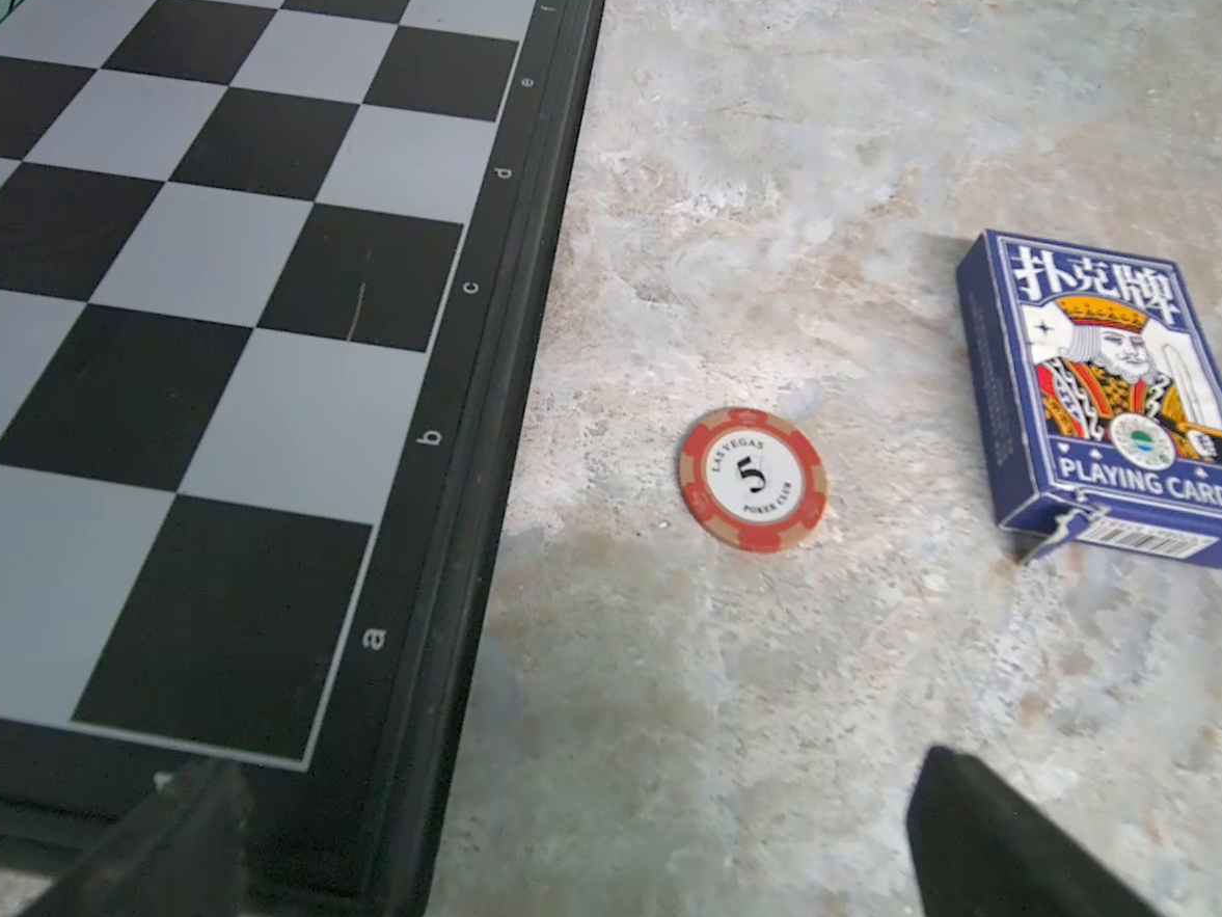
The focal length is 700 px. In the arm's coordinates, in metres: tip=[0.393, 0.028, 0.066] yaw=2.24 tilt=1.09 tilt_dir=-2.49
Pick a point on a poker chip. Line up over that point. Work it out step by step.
Poker chip: at (754, 480)
Where the gripper would land: (568, 829)
Error right in the picture ~ 0.049 m
Error up in the picture ~ 0.076 m
Picture right, in the arm's axes = (cos(yaw), sin(yaw)) = (cos(2.24), sin(2.24)) = (-0.620, 0.784)
Picture up, in the arm's axes = (-sin(yaw), cos(yaw)) = (-0.784, -0.620)
Move = error right * picture right + error up * picture up = 0.049 * (-0.620, 0.784) + 0.076 * (-0.784, -0.620) = (-0.090, -0.009) m
Goal = tip + move = (0.393, 0.028) + (-0.090, -0.009) = (0.303, 0.019) m
Length of the move = sqrt((-0.090)**2 + (-0.009)**2) = 0.090 m
Lined up before moving (within 0.02 m)? 0.090 >= 0.02, so no
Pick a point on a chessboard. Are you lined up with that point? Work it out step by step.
Chessboard: at (79, 242)
Where the gripper would land: (568, 829)
Error right in the picture ~ -0.123 m
Error up in the picture ~ 0.114 m
Picture right, in the arm's axes = (cos(yaw), sin(yaw)) = (cos(2.24), sin(2.24)) = (-0.620, 0.784)
Picture up, in the arm's axes = (-sin(yaw), cos(yaw)) = (-0.784, -0.620)
Move = error right * picture right + error up * picture up = -0.123 * (-0.620, 0.784) + 0.114 * (-0.784, -0.620) = (-0.013, -0.167) m
Goal = tip + move = (0.393, 0.028) + (-0.013, -0.167) = (0.380, -0.139) m
Length of the move = sqrt((-0.013)**2 + (-0.167)**2) = 0.168 m
Lined up (within 0.02 m)? 0.168 >= 0.02, so no
